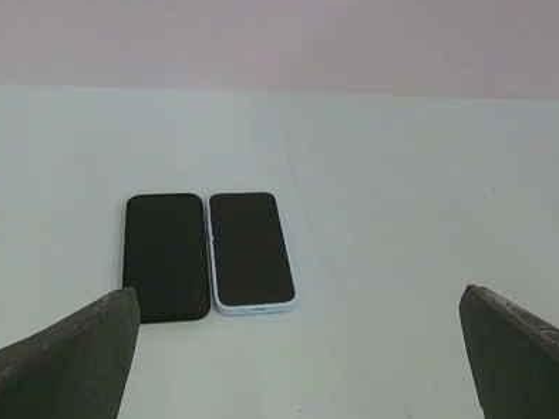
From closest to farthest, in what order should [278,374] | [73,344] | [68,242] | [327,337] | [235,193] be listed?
[73,344] → [278,374] → [327,337] → [68,242] → [235,193]

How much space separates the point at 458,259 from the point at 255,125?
11.61 inches

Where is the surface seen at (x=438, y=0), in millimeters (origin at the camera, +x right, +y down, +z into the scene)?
(201, -263, 696)

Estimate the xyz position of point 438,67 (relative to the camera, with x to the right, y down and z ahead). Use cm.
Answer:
(22.1, -19.7, 76.4)

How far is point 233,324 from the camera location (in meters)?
0.488

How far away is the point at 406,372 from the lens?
1.550 feet

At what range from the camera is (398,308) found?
20.52 inches

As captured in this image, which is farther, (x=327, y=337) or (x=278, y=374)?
(x=327, y=337)

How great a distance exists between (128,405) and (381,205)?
1.116 feet

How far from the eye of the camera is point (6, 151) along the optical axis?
0.612 meters

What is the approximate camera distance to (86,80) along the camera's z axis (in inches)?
27.84

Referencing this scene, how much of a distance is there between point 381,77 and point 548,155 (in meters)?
0.248

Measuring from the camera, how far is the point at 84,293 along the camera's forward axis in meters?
0.493

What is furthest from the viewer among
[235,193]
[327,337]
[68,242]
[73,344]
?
[235,193]

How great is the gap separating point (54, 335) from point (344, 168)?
1.860ft

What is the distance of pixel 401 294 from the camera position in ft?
1.749

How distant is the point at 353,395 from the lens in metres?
0.451

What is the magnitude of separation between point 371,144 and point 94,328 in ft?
2.001

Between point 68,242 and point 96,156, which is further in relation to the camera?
point 96,156

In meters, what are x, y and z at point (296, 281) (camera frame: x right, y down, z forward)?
(0.017, 0.069, 0.530)

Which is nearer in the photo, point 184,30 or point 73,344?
point 73,344

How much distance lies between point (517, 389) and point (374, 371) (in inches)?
14.88

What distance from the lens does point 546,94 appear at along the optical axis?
0.824 meters
